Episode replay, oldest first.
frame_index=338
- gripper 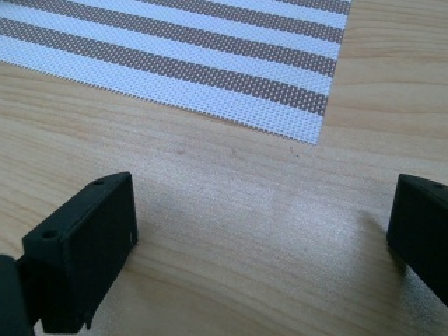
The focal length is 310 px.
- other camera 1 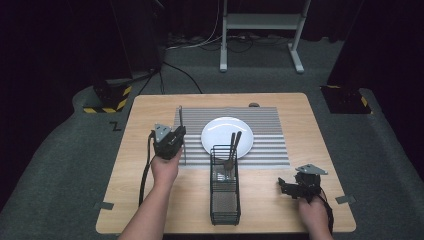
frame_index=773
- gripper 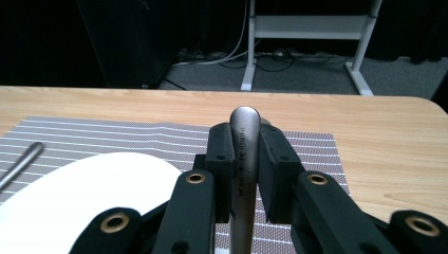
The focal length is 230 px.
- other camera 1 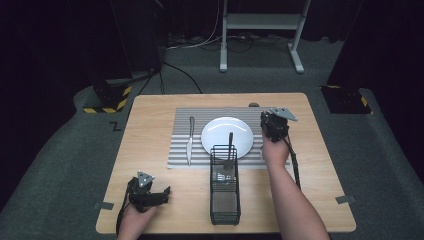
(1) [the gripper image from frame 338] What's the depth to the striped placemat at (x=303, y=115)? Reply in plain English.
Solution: Close to 124 mm.
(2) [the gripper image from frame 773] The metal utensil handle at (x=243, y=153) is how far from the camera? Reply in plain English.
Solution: The metal utensil handle at (x=243, y=153) sits about 95 mm away.
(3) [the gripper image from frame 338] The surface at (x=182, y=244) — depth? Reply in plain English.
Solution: That's 101 mm.
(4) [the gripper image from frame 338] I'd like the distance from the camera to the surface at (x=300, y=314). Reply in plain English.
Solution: Around 90 mm.
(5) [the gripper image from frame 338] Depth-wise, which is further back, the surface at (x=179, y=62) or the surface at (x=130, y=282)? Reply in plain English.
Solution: The surface at (x=179, y=62) is deeper.
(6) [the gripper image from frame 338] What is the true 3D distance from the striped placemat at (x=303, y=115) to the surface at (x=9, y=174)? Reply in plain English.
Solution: Around 116 mm, point to point.
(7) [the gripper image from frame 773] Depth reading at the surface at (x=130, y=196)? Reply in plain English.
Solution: Around 229 mm.
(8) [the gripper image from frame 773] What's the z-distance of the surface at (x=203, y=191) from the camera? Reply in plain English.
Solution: Somewhere near 64 mm.
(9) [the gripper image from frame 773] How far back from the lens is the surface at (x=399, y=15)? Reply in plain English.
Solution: About 1501 mm.
